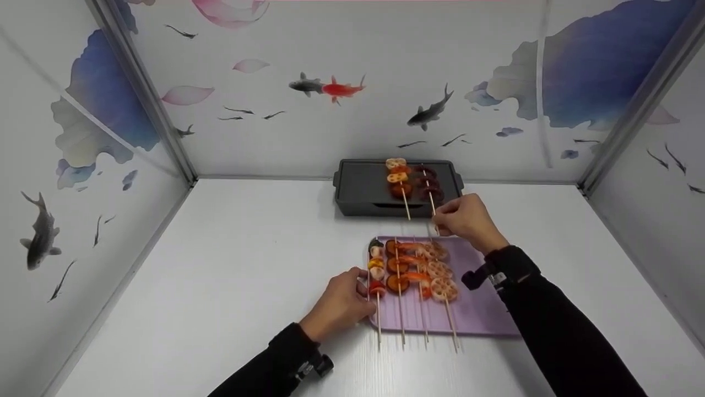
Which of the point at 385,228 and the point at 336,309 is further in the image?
the point at 385,228

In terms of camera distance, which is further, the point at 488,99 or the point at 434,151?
the point at 434,151

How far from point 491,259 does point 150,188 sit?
0.84 meters

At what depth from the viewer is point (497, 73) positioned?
0.68 meters

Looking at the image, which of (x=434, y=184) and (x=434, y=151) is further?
(x=434, y=151)

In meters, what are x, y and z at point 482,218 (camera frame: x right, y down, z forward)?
(0.246, 0.038, 0.533)

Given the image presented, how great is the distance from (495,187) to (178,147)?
950 millimetres

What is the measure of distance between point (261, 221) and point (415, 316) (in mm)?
435

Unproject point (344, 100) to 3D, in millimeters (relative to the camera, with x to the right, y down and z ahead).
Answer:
(-7, -252, 760)

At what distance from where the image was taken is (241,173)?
91.9 centimetres

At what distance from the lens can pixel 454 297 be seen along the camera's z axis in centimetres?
58.6

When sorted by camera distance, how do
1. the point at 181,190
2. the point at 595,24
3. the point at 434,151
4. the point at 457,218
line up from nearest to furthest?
1. the point at 457,218
2. the point at 595,24
3. the point at 434,151
4. the point at 181,190

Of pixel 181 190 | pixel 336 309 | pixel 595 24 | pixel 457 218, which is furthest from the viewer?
pixel 181 190

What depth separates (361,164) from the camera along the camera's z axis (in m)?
0.82

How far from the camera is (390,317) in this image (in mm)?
566

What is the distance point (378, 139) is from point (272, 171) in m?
0.34

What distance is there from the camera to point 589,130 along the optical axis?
75.7cm

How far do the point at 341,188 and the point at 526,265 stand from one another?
0.43 metres

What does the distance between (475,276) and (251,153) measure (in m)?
0.68

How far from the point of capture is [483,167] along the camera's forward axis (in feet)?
2.82

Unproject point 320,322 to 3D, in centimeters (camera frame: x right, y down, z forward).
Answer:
(-4.2, 19.4, 45.8)

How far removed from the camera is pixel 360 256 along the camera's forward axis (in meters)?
0.67

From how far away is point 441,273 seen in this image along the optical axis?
0.61 meters
